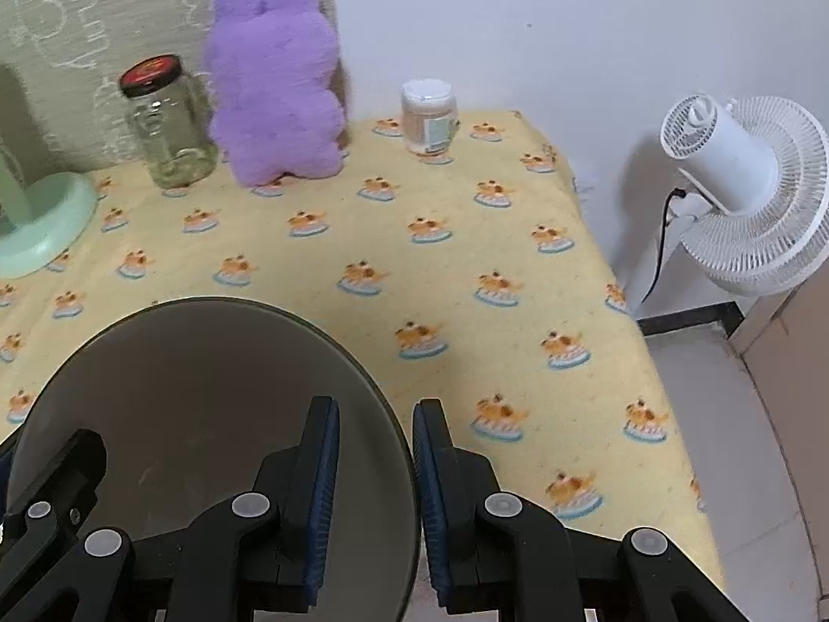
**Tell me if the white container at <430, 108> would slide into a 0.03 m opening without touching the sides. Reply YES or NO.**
NO

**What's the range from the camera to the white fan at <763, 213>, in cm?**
45 cm

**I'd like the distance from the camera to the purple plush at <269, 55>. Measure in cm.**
41 cm

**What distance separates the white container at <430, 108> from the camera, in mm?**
466 mm

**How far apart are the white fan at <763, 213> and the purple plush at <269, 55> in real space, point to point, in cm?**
60 cm

